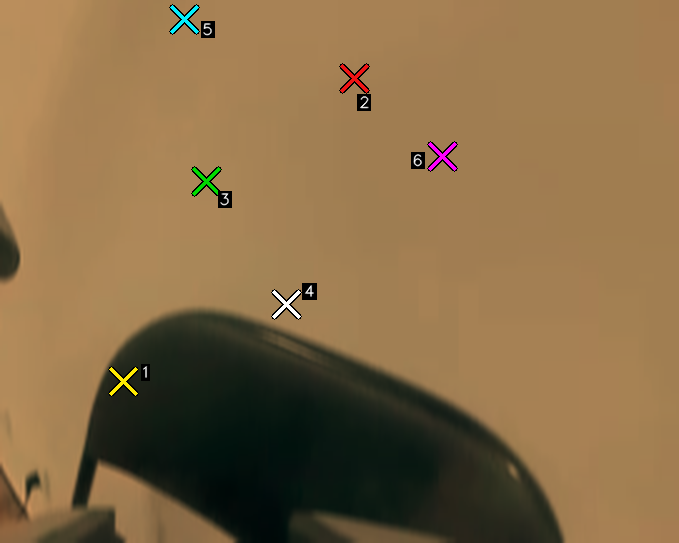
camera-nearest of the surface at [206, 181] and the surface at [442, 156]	the surface at [442, 156]
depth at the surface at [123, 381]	31.6 centimeters
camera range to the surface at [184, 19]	32.7 centimeters
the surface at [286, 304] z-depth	29.4 centimeters
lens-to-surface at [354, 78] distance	26.0 centimeters
